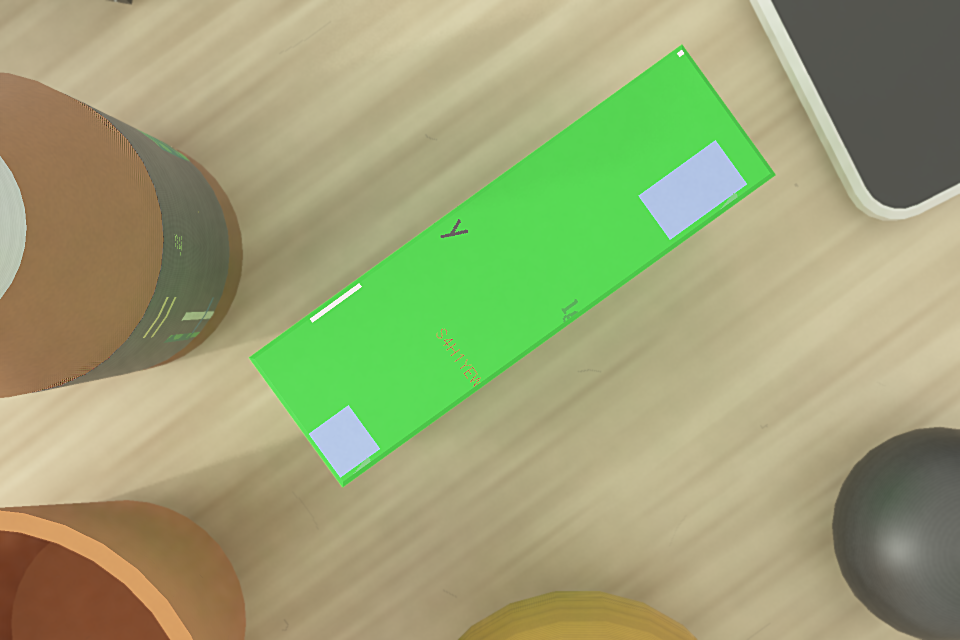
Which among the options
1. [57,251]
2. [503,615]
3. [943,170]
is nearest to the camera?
[57,251]

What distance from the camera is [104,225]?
0.19m

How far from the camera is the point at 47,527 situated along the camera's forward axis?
0.20 meters

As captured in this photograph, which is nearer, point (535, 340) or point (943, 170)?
point (535, 340)

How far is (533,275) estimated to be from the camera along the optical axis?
20.4 cm

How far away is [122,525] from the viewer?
22.2 centimetres

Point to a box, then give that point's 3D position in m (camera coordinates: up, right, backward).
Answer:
(512, 265), at (0.009, 0.005, -0.204)

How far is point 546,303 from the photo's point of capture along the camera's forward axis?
0.669 ft

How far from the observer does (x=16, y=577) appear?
0.883 ft

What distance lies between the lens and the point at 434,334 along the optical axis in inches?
8.03

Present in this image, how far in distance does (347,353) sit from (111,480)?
0.10 metres

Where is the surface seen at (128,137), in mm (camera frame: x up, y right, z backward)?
(30, -58, -209)

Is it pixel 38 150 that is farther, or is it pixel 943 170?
pixel 943 170

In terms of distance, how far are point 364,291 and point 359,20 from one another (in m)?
0.09

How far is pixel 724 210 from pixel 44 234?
0.10m

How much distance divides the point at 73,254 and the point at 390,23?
113mm

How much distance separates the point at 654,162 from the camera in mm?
203

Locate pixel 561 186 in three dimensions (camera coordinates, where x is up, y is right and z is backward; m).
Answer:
(0.021, 0.013, -0.204)
